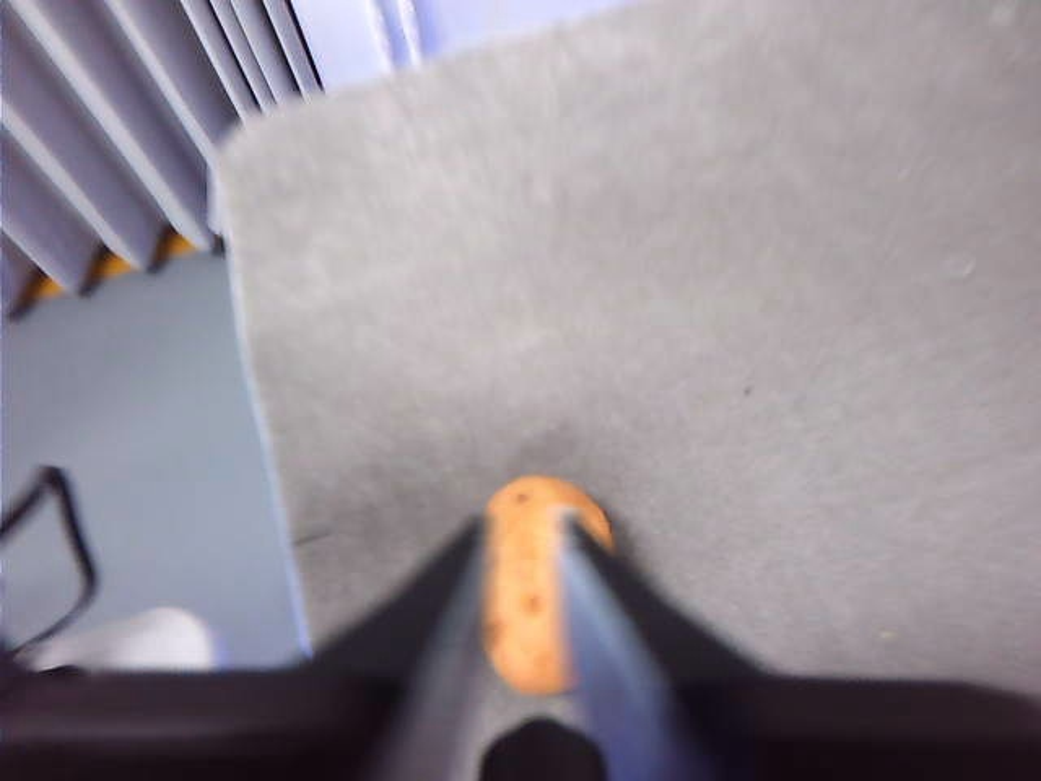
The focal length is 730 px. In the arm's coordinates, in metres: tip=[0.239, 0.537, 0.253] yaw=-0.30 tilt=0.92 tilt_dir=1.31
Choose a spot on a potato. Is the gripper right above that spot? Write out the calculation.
Potato: at (531, 593)
Where the gripper would land: (554, 732)
Gap right in the image: about -0.009 m
Gap up in the image: about 0.044 m
Image right, in the arm's axes = (cos(yaw), sin(yaw)) = (cos(-0.30), sin(-0.30)) = (0.955, -0.296)
Image up, in the arm's axes = (-sin(yaw), cos(yaw)) = (0.296, 0.955)
Move = gap right * image right + gap up * image up = -0.009 * (0.955, -0.296) + 0.044 * (0.296, 0.955) = (0.004, 0.045) m
Goal = tip + move = (0.239, 0.537) + (0.004, 0.045) = (0.243, 0.582) m
Length of the move = sqrt(0.004^2 + 0.045^2) = 0.045 m
Lined up (within 0.02 m)? 0.045 >= 0.02, so no
